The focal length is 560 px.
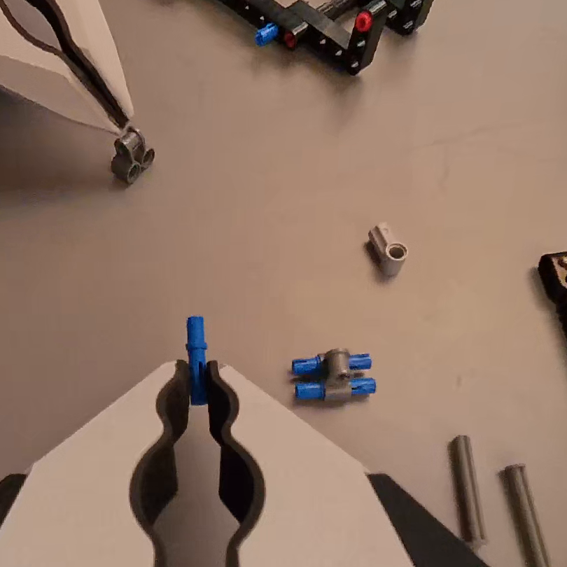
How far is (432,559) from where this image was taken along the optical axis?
0.076m

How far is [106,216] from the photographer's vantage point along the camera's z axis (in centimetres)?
20.2

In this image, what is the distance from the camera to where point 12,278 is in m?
0.185

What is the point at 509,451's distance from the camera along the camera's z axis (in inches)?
6.81

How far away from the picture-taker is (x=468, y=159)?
231mm

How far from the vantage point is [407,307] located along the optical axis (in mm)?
196

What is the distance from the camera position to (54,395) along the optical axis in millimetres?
165
